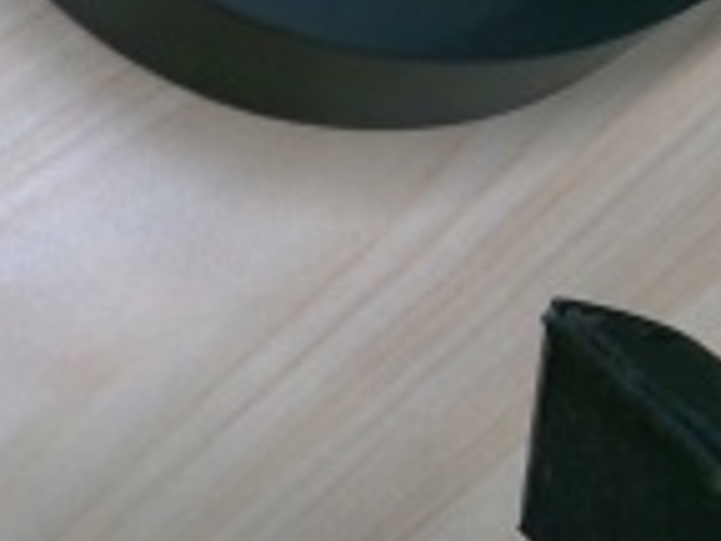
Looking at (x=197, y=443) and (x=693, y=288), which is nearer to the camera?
(x=197, y=443)

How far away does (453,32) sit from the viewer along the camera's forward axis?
0.625ft

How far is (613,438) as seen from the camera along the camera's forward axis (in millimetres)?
94

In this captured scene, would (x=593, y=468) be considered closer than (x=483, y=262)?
Yes

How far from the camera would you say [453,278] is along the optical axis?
0.600ft

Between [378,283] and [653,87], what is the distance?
0.061 m

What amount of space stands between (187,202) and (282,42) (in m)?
0.032

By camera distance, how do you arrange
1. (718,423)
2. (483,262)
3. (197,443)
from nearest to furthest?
(718,423) < (197,443) < (483,262)

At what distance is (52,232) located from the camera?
0.537ft

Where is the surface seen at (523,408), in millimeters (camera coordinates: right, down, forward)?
(25, 22, 182)

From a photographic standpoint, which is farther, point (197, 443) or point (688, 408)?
point (197, 443)

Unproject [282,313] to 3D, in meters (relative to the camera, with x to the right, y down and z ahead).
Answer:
(-0.013, 0.007, 0.173)

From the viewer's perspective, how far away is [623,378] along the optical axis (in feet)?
0.306

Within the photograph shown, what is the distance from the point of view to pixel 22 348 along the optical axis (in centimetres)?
15.9

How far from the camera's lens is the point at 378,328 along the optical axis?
17.7 cm

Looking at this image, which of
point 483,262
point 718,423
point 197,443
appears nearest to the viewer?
point 718,423

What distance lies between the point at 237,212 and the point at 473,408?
0.048 metres

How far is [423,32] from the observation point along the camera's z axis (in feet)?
0.620

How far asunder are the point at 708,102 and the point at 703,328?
3.9cm

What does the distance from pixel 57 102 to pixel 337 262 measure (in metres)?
0.051

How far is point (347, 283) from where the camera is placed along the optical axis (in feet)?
0.581

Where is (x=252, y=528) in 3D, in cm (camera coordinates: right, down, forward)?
(-1.7, 3.9, 16.5)

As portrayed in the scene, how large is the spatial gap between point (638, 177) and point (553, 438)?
10.1 centimetres
